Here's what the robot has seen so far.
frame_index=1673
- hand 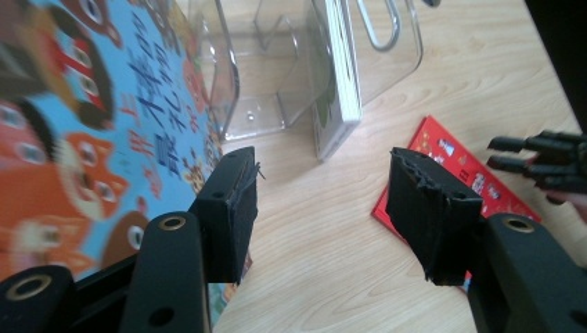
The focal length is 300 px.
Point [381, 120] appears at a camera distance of 408 mm.
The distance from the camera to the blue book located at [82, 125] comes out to 102 mm.
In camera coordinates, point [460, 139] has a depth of 452 mm.
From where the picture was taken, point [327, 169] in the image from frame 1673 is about 362 mm away.
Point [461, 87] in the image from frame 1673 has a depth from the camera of 477 mm.
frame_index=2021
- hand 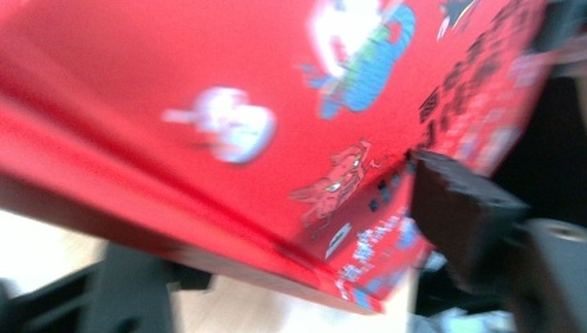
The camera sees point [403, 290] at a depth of 345 mm.
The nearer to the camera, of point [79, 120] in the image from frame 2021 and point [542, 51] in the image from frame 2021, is point [79, 120] in the image from frame 2021.
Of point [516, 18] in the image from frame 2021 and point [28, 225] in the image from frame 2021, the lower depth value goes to point [516, 18] in the image from frame 2021.
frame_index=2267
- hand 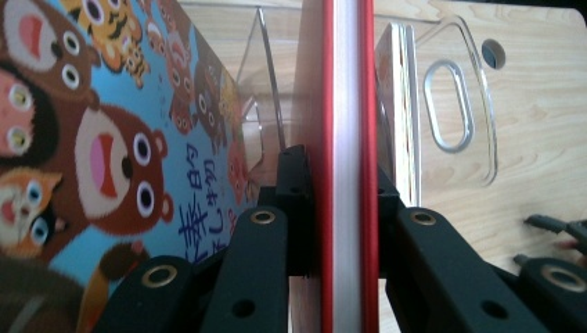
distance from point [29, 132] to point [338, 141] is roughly 70 mm
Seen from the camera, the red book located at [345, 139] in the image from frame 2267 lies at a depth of 71 mm.
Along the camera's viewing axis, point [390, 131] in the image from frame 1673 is 409 mm out.
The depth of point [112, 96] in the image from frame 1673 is 126 mm.
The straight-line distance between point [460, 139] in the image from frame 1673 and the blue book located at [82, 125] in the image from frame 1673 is 477 mm.
